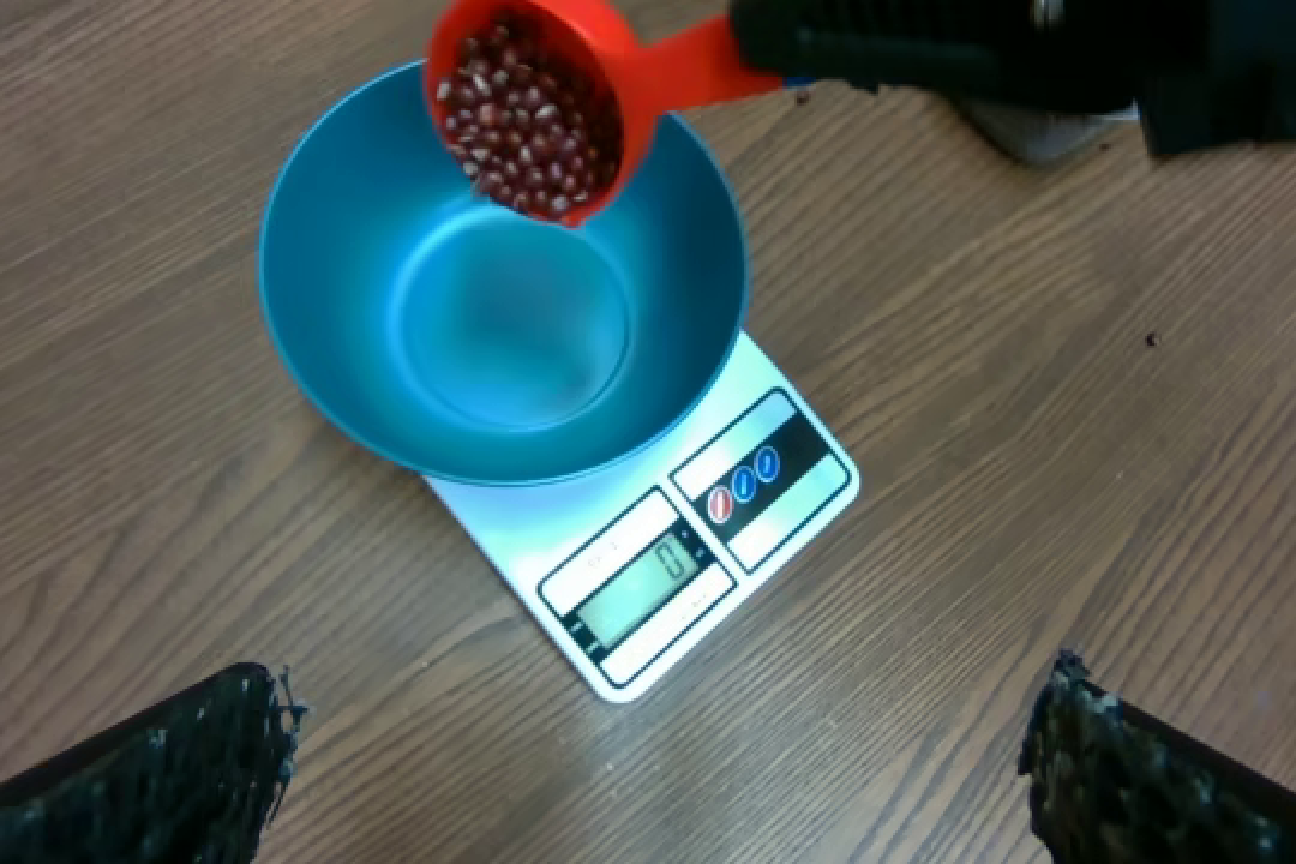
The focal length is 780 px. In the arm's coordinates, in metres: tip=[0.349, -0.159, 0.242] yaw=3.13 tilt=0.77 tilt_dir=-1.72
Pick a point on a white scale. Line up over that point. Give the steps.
White scale: pixel (632, 550)
Where the gripper would land: (586, 690)
Gap right in the picture ≈ 0.016 m
Gap up in the picture ≈ 0.056 m
Picture right, in the arm's axes = (cos(yaw), sin(yaw)) = (cos(3.13), sin(3.13)) = (-1.000, 0.012)
Picture up, in the arm's axes = (-sin(yaw), cos(yaw)) = (-0.012, -1.000)
Move = gap right × picture right + gap up × picture up = 0.016 × (-1.000, 0.012) + 0.056 × (-0.012, -1.000) = (-0.017, -0.056) m
Goal = tip + move = (0.349, -0.159) + (-0.017, -0.056) = (0.332, -0.215) m
Length of the move = √((-0.017)² + (-0.056)²) = 0.059 m
Lined up before moving (within 0.02 m)? 0.059 ≥ 0.02, so no
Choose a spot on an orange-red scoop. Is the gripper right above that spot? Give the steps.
Orange-red scoop: pixel (680, 73)
Where the gripper would land: (586, 690)
Gap right in the picture ≈ 0.009 m
Gap up in the picture ≈ 0.139 m
Picture right, in the arm's axes = (cos(yaw), sin(yaw)) = (cos(3.13), sin(3.13)) = (-1.000, 0.012)
Picture up, in the arm's axes = (-sin(yaw), cos(yaw)) = (-0.012, -1.000)
Move = gap right × picture right + gap up × picture up = 0.009 × (-1.000, 0.012) + 0.139 × (-0.012, -1.000) = (-0.011, -0.139) m
Goal = tip + move = (0.349, -0.159) + (-0.011, -0.139) = (0.338, -0.298) m
Length of the move = √((-0.011)² + (-0.139)²) = 0.139 m
Lined up (within 0.02 m)? 0.139 ≥ 0.02, so no
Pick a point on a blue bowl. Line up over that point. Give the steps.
Blue bowl: pixel (505, 344)
Where the gripper would land: (586, 690)
Gap right in the picture ≈ -0.041 m
Gap up in the picture ≈ 0.138 m
Picture right, in the arm's axes = (cos(yaw), sin(yaw)) = (cos(3.13), sin(3.13)) = (-1.000, 0.012)
Picture up, in the arm's axes = (-sin(yaw), cos(yaw)) = (-0.012, -1.000)
Move = gap right × picture right + gap up × picture up = -0.041 × (-1.000, 0.012) + 0.138 × (-0.012, -1.000) = (0.039, -0.138) m
Goal = tip + move = (0.349, -0.159) + (0.039, -0.138) = (0.388, -0.297) m
Length of the move = √(0.039² + (-0.138)²) = 0.143 m
Lined up before moving (within 0.02 m)? 0.143 ≥ 0.02, so no
